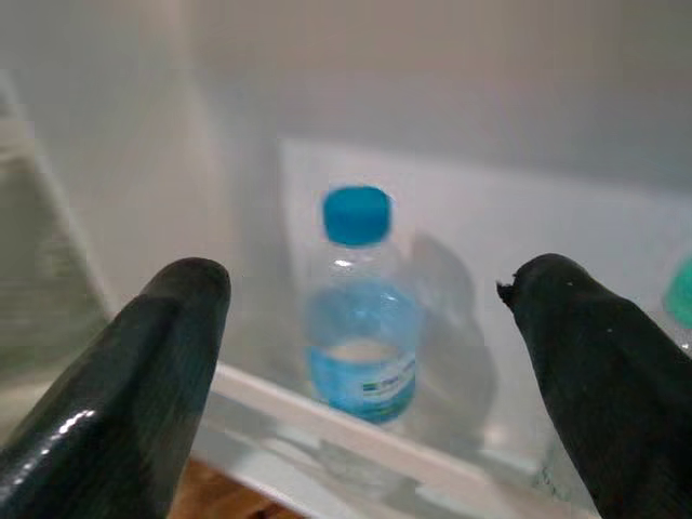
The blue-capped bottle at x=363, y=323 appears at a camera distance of 193mm.
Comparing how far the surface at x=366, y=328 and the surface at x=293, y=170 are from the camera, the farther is the surface at x=293, y=170.
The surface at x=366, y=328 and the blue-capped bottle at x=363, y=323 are 2mm apart.
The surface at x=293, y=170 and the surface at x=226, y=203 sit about 54mm from each other.
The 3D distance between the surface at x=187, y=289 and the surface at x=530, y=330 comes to 71mm.
